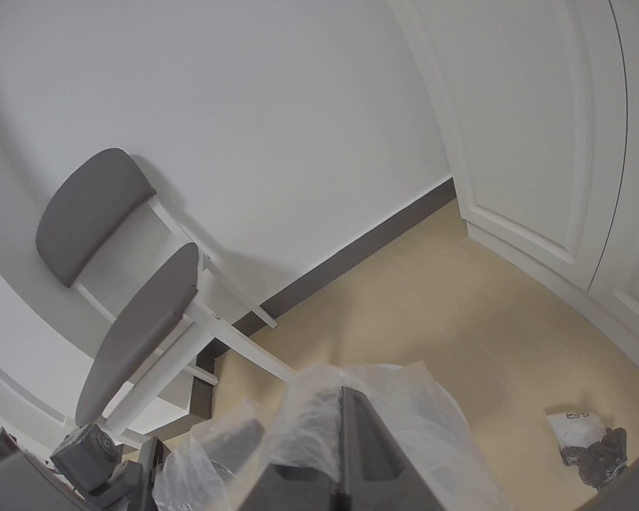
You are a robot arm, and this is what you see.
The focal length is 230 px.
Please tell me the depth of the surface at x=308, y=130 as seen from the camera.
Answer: Around 60.1 centimeters.
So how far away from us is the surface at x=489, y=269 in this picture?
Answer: Around 52.9 centimeters.
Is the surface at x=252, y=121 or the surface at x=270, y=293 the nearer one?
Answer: The surface at x=252, y=121.
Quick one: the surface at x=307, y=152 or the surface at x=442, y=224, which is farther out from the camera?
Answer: The surface at x=442, y=224.
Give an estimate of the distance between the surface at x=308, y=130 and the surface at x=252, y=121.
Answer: Around 15.5 centimeters.
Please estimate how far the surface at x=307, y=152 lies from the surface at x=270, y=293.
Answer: Around 48.9 centimeters.
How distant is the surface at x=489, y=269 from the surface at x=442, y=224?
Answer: Around 27.5 centimeters.
